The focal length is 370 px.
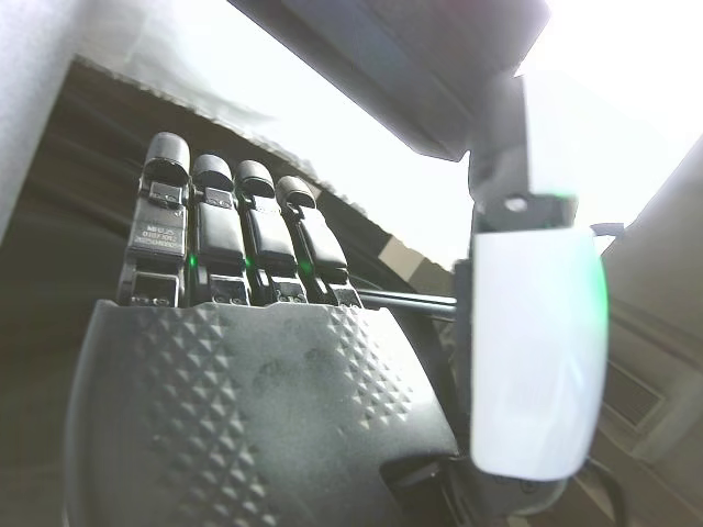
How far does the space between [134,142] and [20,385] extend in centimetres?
39.7

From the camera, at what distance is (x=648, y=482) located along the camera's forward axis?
4.451ft

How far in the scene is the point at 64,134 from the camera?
505 millimetres

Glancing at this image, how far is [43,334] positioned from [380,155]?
433 mm

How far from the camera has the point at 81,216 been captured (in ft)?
1.60

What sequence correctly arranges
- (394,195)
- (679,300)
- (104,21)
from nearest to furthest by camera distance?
(104,21) < (394,195) < (679,300)

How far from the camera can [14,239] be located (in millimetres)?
421

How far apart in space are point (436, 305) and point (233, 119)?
1.057ft

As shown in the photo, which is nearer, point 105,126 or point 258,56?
point 258,56

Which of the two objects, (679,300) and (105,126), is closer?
(105,126)

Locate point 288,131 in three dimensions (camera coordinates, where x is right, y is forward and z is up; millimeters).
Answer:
(-78, 382, 166)

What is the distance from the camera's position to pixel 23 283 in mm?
411

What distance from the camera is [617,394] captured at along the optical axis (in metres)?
1.45

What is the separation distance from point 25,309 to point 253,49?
1.245 feet

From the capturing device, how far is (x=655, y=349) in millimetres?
1380

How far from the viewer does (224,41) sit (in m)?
0.34

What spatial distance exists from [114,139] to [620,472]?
6.289 feet

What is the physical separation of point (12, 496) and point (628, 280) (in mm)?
1841

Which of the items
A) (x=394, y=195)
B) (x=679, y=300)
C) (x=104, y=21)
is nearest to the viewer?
(x=104, y=21)

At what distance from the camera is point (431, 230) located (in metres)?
0.48

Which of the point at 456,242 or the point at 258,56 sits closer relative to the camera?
the point at 258,56

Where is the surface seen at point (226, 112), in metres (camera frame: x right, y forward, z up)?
(-0.136, 0.363, 0.178)

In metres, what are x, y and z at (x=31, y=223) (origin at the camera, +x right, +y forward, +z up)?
(-0.413, 0.441, 0.083)
